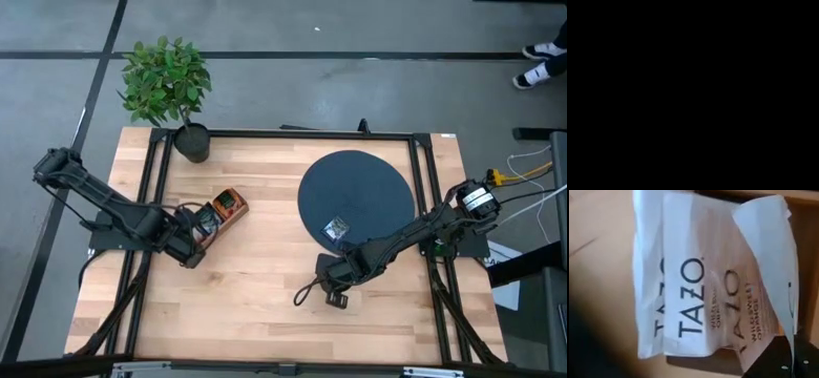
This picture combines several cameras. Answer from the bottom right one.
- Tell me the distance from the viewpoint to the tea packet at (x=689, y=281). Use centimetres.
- Estimated at 12.3 centimetres.
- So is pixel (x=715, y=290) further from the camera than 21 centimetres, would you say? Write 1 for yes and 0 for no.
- 0
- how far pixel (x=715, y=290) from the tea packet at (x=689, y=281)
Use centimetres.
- About 1.1 centimetres.
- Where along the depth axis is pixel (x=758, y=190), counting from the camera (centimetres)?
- 14.3 centimetres.
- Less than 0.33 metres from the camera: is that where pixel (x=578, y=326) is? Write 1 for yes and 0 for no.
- 1
